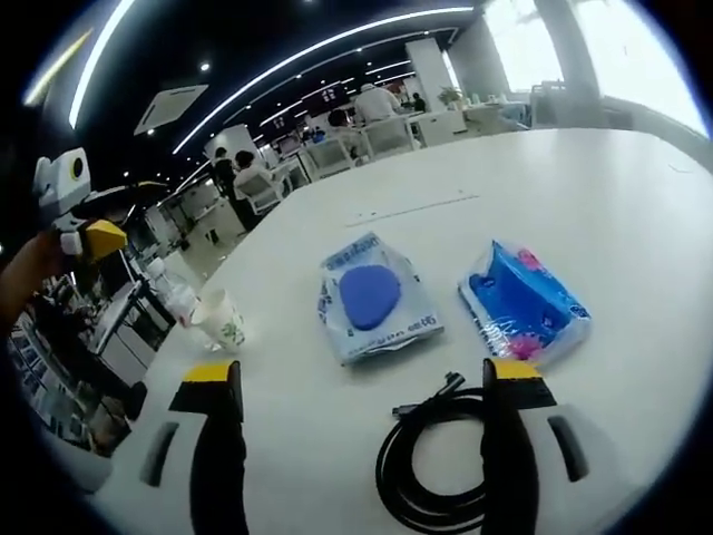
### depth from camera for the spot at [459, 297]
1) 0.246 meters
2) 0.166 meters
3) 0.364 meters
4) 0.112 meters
1)

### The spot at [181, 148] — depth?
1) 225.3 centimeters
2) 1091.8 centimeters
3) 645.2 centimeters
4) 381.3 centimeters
4)

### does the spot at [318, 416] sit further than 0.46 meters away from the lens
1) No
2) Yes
1)

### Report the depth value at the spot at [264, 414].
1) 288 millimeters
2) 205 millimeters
2)

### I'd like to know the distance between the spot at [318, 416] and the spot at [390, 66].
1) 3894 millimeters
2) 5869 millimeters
2)

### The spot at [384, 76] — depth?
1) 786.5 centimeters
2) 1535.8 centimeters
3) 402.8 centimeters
3)

